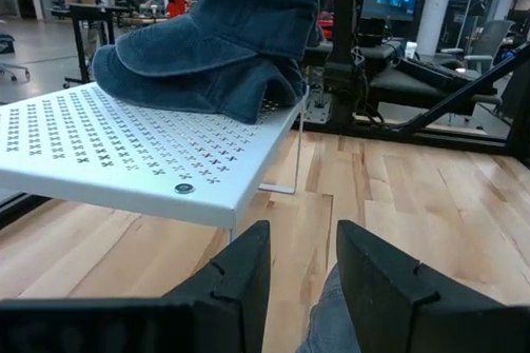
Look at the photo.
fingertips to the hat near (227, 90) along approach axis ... 0.21 m
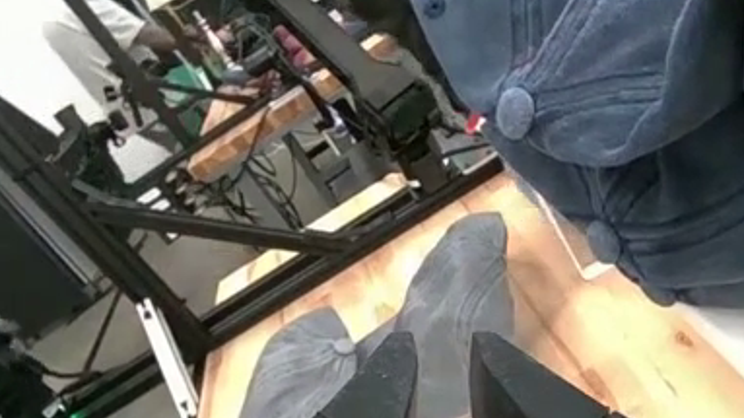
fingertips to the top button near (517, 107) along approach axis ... 0.12 m
